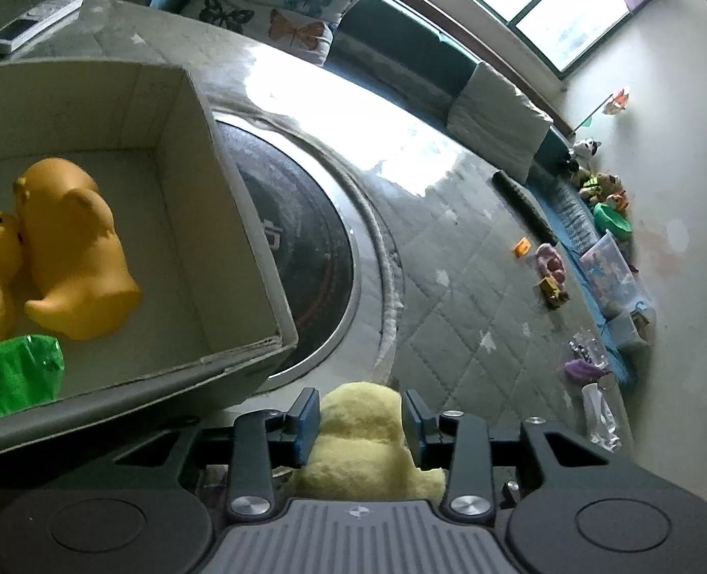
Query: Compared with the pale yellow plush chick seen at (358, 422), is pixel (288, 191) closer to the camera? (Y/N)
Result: N
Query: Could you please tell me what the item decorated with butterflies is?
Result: It is a cushion with a butterfly pattern.
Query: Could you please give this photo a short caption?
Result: Robot gripper at a cluttered table
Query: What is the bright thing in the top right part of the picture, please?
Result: A window
